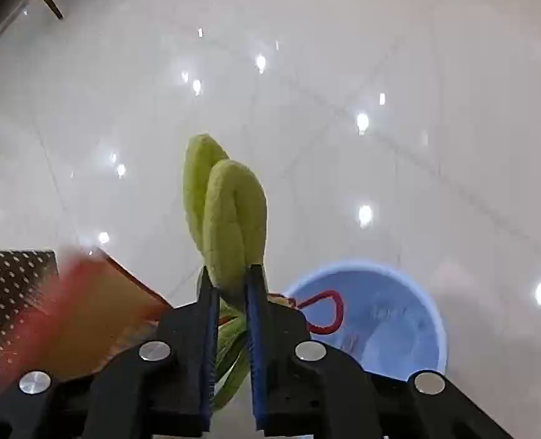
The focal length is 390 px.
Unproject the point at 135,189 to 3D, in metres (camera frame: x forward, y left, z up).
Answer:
(1.154, 0.418, 0.090)

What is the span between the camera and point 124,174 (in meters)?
1.20

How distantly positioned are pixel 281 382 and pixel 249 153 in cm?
95.6

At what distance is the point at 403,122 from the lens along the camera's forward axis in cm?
84.8

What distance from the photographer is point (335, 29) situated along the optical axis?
1.04m

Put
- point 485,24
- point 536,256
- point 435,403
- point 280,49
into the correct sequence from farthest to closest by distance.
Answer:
point 280,49, point 485,24, point 536,256, point 435,403

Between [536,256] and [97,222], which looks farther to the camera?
[97,222]

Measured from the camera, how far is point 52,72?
6.143ft

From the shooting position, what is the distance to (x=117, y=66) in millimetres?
1515

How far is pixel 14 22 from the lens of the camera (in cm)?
309.3

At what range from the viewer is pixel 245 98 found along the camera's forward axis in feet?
3.58

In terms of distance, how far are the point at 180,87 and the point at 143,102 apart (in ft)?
0.56

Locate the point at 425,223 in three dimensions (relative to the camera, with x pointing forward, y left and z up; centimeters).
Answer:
(75.0, -31.9, -1.2)

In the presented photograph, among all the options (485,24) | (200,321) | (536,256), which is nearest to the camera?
(200,321)

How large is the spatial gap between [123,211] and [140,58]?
0.73 meters

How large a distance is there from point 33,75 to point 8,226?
1.18 metres

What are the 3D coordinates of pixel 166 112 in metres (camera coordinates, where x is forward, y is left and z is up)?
(1.232, 0.347, 0.358)

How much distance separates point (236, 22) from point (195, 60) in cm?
20.3

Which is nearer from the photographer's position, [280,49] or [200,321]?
[200,321]

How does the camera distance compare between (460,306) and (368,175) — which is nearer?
(460,306)

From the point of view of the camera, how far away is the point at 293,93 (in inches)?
40.10

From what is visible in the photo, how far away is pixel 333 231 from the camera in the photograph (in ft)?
2.73

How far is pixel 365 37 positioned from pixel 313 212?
531 mm
